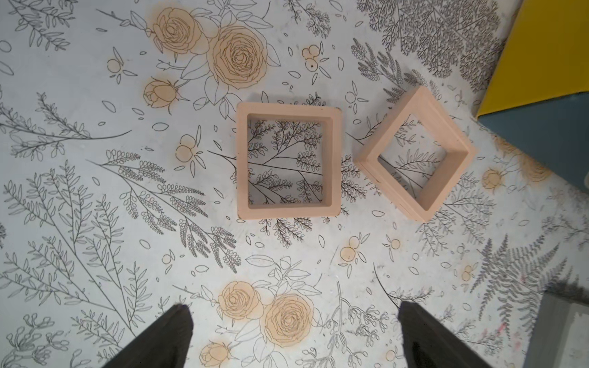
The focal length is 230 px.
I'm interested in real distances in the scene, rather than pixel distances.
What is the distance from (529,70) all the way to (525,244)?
151 millimetres

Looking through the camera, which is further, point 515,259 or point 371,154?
point 515,259

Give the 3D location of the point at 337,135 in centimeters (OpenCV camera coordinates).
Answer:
(3.0, -3.2, 15.9)

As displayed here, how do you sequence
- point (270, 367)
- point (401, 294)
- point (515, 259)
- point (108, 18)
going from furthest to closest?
point (515, 259), point (401, 294), point (270, 367), point (108, 18)

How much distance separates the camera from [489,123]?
7.64 inches

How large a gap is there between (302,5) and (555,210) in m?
0.294

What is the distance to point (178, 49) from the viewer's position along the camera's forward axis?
0.150 meters

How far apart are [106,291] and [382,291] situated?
0.667 ft

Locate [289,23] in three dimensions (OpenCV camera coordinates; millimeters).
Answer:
(-3, -108, 164)

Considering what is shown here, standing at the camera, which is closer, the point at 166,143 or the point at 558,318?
the point at 166,143

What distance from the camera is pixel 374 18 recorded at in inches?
6.95

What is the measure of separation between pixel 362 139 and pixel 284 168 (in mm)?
66

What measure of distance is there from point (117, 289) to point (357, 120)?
20.4 centimetres

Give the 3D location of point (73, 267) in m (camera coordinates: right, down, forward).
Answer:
(-0.143, 0.051, 0.144)

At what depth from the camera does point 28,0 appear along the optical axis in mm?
132

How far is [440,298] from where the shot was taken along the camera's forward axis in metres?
0.203

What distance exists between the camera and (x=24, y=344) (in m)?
0.140

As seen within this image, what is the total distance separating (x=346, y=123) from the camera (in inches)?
6.99

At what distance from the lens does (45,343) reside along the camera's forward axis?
0.469 feet

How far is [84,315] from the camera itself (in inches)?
5.77

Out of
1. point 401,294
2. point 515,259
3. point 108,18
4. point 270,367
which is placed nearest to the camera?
point 108,18

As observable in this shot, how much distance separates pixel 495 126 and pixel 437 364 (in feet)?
0.658

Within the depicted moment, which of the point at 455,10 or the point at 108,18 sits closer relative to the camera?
the point at 108,18
